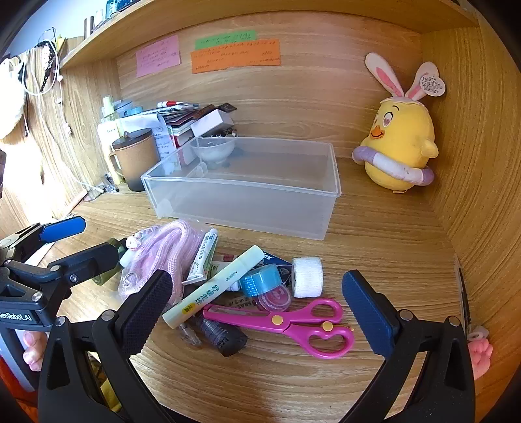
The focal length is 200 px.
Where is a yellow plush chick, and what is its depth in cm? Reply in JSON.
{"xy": [402, 129], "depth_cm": 23.4}
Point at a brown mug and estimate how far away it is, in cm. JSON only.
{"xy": [136, 153], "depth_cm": 31.9}
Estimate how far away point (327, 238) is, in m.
0.24
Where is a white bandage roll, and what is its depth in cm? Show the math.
Pixel: (306, 272)
Edge pixels: (291, 278), (323, 276)
Size in pixels = sqrt((323 - 291)^2 + (278 - 276)^2) = 32 px
Physical size: about 2.8 cm
Distance = focal length * physical size / size in pixels = 200 * 2.8 / 32 = 17.5 cm
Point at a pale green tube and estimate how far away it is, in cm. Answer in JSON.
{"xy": [208, 291], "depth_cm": 15.4}
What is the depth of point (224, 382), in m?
0.12
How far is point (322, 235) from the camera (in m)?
0.24
